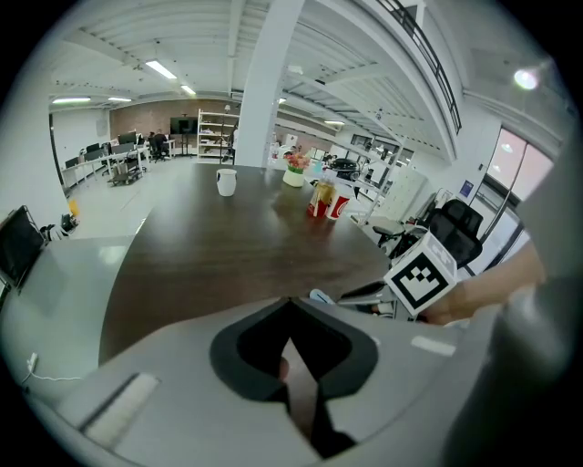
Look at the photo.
Measure how far the spot at pixel (378, 278) and the spot at pixel (178, 139) are from each other. Use m.
Answer: They're about 6.70 m apart.
Is the spot at pixel (378, 278) or is the spot at pixel (298, 145) the farther one from the camera?
Answer: The spot at pixel (298, 145) is the more distant one.
how far between the spot at pixel (298, 145) and the spot at pixel (215, 236)
Use m.
Answer: Around 6.01 m, point to point.
